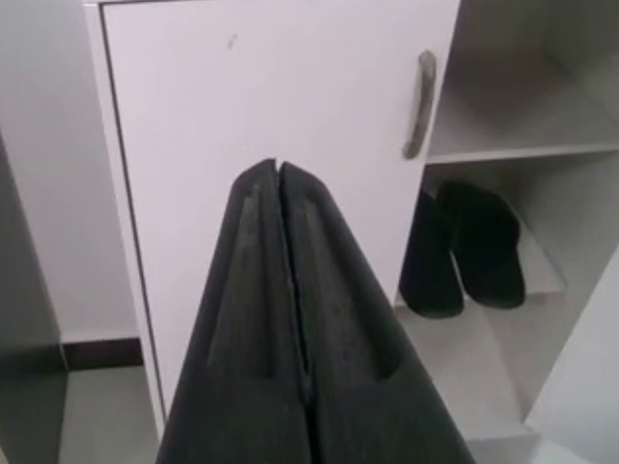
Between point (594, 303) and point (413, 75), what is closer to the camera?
point (413, 75)

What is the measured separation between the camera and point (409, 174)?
0.578 m

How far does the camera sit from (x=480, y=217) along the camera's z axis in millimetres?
880

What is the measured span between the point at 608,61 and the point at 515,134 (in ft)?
0.439

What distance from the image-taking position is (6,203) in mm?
808

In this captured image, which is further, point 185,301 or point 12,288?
point 12,288

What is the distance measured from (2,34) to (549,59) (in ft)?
2.166

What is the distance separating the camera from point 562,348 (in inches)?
32.74

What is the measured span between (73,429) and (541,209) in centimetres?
80.4

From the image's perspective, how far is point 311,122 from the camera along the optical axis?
522 mm

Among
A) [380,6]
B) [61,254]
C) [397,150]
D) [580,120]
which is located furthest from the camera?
[61,254]

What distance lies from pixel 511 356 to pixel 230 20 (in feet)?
2.370

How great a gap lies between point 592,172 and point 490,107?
0.473ft

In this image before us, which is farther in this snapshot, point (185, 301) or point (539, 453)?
point (539, 453)

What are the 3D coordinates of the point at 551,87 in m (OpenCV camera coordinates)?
(0.275, -0.167, 0.764)

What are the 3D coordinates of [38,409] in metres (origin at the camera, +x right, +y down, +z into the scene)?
(-0.404, 0.266, 0.912)

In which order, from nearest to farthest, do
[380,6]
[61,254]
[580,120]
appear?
[380,6] < [580,120] < [61,254]

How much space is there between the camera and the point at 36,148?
814mm

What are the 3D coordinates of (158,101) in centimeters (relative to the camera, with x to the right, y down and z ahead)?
(-11.7, -10.1, 47.9)

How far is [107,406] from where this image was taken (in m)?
1.075

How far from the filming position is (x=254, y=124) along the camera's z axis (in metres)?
0.512

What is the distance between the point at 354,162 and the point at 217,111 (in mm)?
132

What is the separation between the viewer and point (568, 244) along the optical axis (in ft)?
2.682
